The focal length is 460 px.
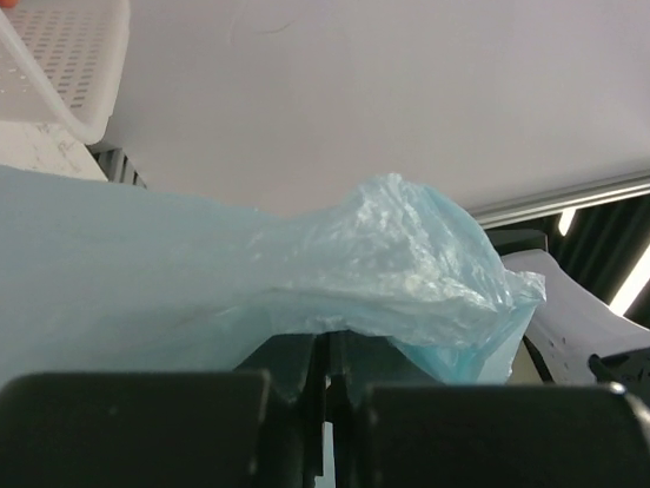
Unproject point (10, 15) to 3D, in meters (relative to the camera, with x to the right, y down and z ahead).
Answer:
(-0.279, -0.202, 0.403)

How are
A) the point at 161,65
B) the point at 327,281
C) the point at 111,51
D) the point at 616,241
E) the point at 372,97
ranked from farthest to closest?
the point at 616,241, the point at 372,97, the point at 161,65, the point at 111,51, the point at 327,281

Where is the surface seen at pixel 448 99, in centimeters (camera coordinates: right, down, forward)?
(16.8, -19.7, 61.9)

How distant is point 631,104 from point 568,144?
101 millimetres

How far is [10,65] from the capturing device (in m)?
0.251

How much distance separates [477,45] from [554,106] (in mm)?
175

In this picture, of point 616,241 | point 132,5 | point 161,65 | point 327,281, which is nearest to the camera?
point 327,281

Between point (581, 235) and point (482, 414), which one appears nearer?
point (482, 414)

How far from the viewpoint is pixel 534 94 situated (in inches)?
24.94

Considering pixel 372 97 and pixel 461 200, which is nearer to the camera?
pixel 372 97

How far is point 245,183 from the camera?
2.236 ft

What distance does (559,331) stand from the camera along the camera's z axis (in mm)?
341

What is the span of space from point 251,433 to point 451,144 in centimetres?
69.5

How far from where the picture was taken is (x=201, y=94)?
1.853ft

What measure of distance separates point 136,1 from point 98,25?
8.6cm

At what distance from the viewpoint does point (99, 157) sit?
588mm

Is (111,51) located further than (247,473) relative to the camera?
Yes

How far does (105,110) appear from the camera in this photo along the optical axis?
339 mm

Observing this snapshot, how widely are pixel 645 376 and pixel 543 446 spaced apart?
0.960ft

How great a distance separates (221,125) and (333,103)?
0.490ft

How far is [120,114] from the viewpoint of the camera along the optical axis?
573 millimetres

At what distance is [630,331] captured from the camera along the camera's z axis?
1.010 ft

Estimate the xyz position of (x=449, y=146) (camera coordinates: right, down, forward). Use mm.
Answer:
(186, -145, 682)
